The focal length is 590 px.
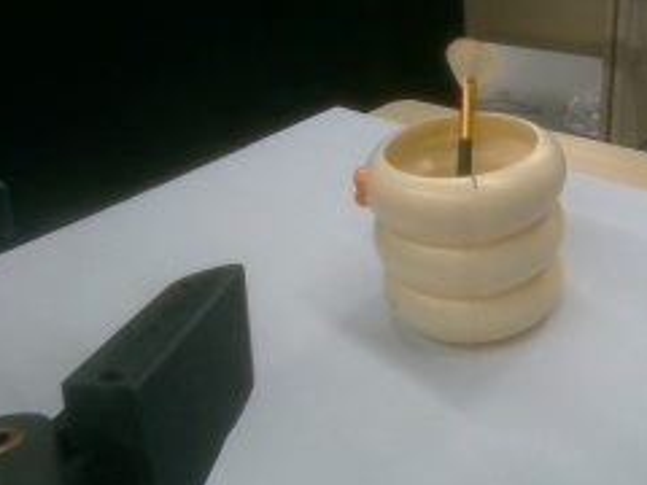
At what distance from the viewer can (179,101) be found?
589 millimetres

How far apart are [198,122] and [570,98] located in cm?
208.2

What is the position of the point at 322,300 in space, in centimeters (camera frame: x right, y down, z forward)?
(0.0, 3.7, 37.7)

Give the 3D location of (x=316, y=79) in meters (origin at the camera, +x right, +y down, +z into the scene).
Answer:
(-0.005, -0.186, 0.683)

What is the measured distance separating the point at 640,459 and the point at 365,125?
443mm

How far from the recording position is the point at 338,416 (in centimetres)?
29.3

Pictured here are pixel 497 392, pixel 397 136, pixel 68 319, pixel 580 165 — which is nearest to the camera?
pixel 497 392

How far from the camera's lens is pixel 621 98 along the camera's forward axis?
5.666 ft

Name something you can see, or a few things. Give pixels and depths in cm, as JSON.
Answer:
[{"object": "holder", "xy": [470, 227], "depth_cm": 26.5}]

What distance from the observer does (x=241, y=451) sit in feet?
0.949

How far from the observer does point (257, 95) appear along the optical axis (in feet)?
2.096

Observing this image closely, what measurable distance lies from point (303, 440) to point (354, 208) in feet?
0.730

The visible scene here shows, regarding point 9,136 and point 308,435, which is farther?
point 9,136

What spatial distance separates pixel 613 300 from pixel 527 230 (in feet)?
0.295

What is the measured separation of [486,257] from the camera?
27.4cm

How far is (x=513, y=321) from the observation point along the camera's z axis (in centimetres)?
29.5

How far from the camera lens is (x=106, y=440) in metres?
0.070

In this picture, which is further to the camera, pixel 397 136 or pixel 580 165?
pixel 580 165
